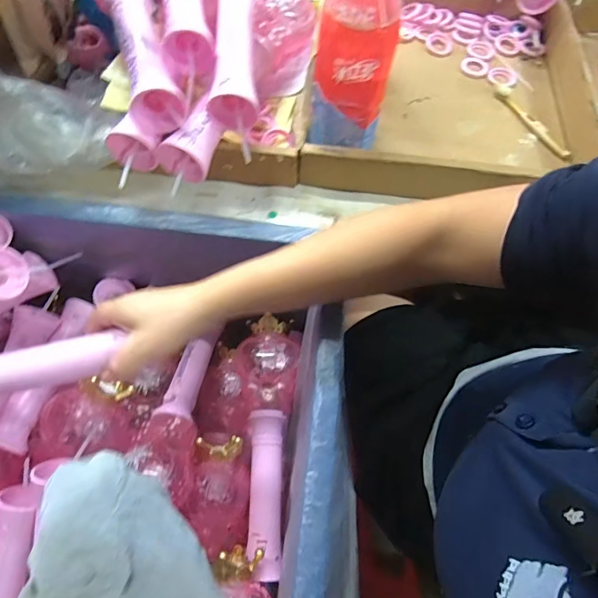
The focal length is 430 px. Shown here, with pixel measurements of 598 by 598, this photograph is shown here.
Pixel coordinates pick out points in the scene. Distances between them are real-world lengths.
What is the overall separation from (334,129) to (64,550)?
43.5 centimetres

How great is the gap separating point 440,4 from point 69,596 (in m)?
0.804

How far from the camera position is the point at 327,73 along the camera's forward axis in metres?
0.408

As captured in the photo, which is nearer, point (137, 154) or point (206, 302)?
point (206, 302)

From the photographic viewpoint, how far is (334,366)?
1.283 ft

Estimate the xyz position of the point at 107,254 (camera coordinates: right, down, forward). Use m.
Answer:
(-0.229, -0.053, 0.510)

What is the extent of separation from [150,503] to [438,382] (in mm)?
344

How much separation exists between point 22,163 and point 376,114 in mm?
359

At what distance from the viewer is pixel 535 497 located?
242mm

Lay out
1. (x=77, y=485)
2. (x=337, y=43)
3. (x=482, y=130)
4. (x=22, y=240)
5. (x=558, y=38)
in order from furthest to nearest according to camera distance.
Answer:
(x=558, y=38)
(x=482, y=130)
(x=22, y=240)
(x=337, y=43)
(x=77, y=485)

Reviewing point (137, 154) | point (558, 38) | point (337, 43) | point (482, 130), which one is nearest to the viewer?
point (337, 43)

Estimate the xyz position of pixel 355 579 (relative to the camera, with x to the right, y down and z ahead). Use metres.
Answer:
(0.069, 0.343, 0.525)

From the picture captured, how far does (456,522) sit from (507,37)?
672 mm

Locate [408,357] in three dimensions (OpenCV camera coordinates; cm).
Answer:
(13.8, 7.4, 54.1)

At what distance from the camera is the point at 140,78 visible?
1.254 feet

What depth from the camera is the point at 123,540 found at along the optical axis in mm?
297

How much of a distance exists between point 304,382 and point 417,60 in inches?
18.84

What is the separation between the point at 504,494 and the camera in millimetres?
262

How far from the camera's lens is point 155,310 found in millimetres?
348

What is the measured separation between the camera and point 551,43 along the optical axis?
63.6 cm

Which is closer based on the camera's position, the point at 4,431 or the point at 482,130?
the point at 4,431

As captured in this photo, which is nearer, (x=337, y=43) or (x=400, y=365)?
(x=337, y=43)

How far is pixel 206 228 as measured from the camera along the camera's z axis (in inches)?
17.72
